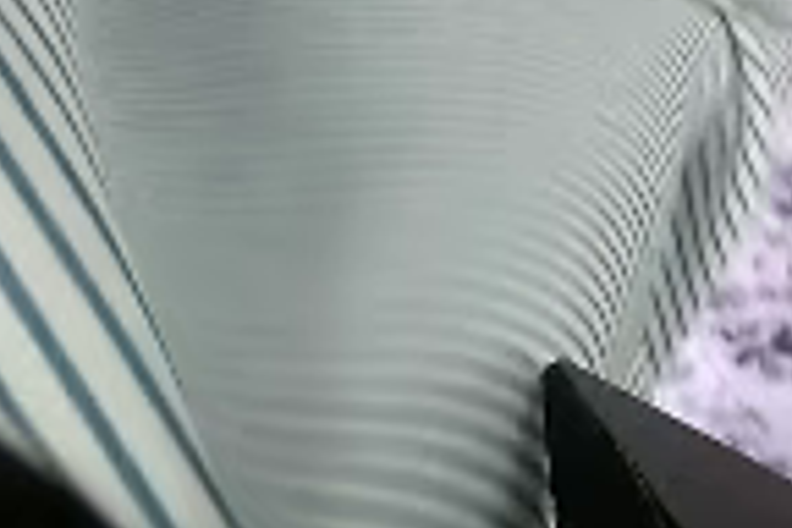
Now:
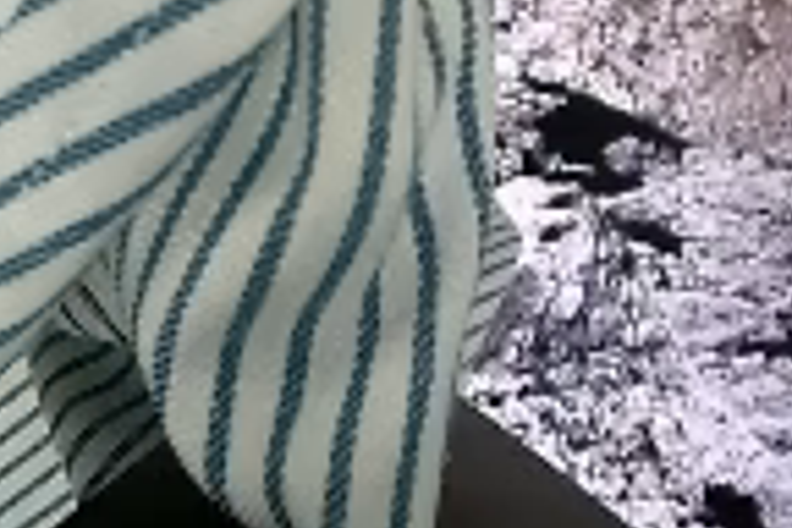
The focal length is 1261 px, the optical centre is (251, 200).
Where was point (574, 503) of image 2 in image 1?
on the gripper
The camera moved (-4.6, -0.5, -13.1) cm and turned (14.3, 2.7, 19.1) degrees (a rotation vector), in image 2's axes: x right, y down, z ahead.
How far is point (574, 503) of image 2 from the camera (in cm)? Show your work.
Match in image 1: it moves with the camera, so can't triangulate
Depth by eye ≈ 11.7 cm
